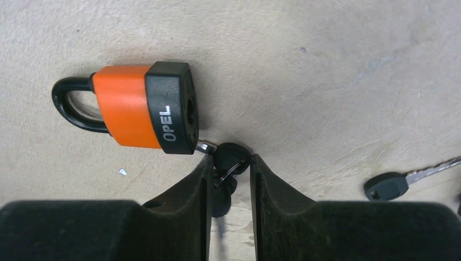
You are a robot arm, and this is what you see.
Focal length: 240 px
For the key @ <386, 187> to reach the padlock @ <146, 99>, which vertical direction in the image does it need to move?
up
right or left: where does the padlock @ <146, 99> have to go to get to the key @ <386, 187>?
right
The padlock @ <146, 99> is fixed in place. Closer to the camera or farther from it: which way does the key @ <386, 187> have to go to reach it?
closer
